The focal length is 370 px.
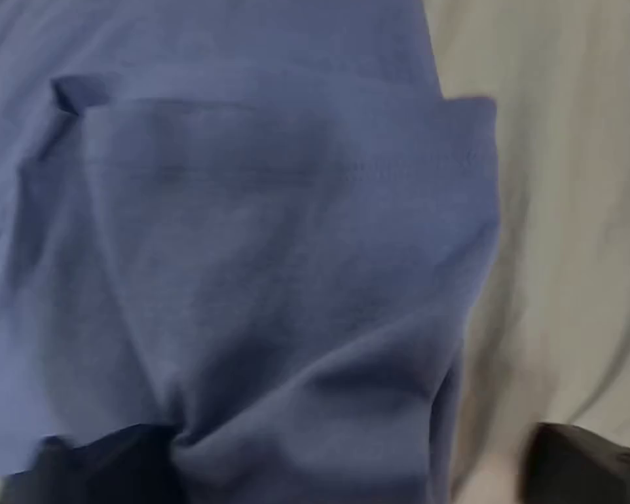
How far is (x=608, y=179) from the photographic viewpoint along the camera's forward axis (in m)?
0.087

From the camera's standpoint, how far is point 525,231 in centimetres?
8.8

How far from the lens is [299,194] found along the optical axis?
9.8cm

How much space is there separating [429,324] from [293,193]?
0.049 metres

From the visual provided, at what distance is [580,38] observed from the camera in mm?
101

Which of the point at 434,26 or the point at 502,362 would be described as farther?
the point at 434,26

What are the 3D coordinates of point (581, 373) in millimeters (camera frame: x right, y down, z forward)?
(72, 33, 80)

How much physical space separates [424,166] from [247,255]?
0.052 metres

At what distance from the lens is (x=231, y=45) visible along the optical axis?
0.103 meters

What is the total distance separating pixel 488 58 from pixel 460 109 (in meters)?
0.027

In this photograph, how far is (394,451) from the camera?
0.262 feet

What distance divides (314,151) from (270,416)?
0.070 meters

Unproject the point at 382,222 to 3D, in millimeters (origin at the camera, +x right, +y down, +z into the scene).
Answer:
(17, -8, 95)

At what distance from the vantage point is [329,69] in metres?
0.102

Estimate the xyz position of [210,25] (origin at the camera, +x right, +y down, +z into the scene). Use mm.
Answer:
(-35, -73, 104)

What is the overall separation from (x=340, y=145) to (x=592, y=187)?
7.6 cm

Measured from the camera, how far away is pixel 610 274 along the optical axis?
82 millimetres

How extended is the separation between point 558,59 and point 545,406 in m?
0.113

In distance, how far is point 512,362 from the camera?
0.272 ft
